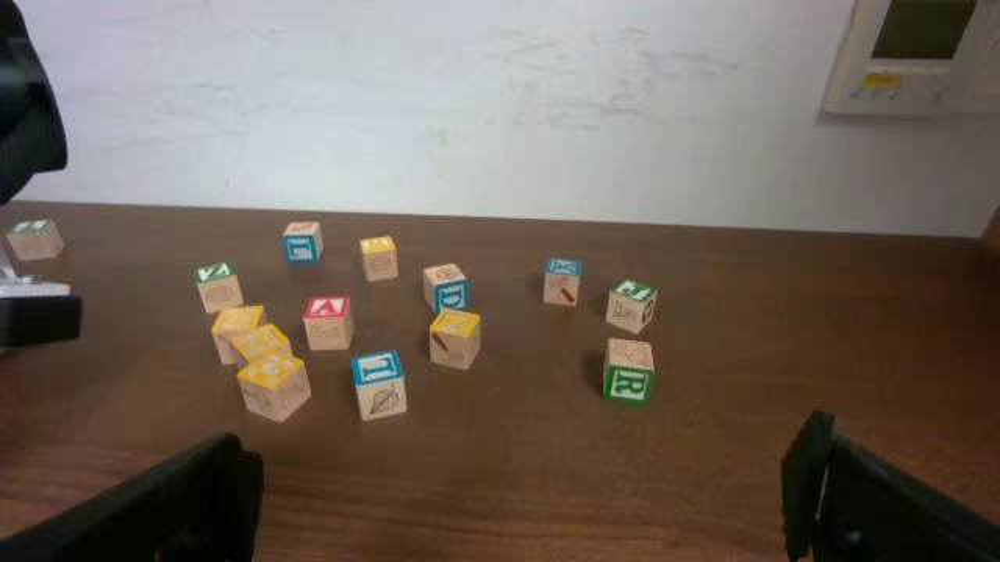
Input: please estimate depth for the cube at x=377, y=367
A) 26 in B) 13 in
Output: B
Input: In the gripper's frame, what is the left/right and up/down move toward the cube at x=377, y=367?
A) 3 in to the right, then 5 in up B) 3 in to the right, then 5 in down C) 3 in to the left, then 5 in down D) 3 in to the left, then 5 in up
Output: C
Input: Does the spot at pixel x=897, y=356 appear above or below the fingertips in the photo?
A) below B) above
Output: B
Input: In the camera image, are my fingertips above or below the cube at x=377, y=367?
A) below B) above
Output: A
